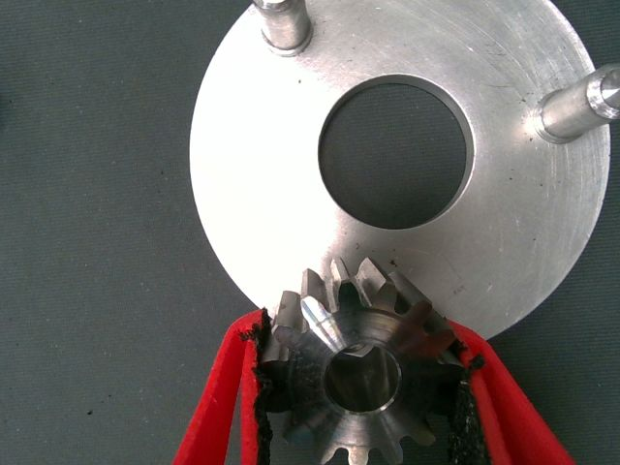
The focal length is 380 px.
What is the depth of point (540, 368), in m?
0.127
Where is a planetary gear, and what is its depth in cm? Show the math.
Position in the image: (363, 374)
Opposite edges: (272, 332), (452, 403)
Span in the image = √((452 − 272)² + (403 − 332)²) = 193 px
Real span ≈ 4.0 cm
Depth = focal length × real span ÷ span in the image = 380 × 4.0 ÷ 193 = 7.9 cm
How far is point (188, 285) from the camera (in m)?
0.131
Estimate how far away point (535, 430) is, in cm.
6.4
